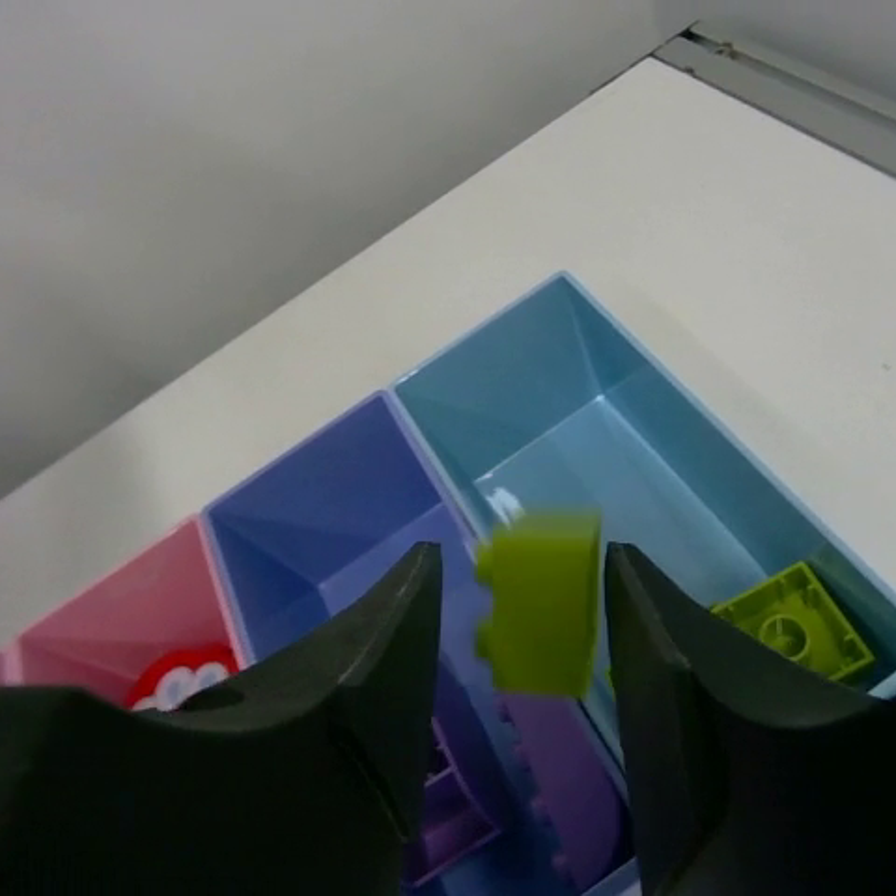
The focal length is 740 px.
Would you say the purple lego near (579, 801) is to the right of my fingertips? Answer yes or no.
Yes.
In this wrist-camera image, is the light blue tray near (546, 411) closer to the camera than the yellow-green lego near (542, 564) or farther from it?
Farther.
Using the yellow-green lego near (542, 564) as the origin, is the purple lego near (579, 801) up or down along the image's vertical axis?
Down.
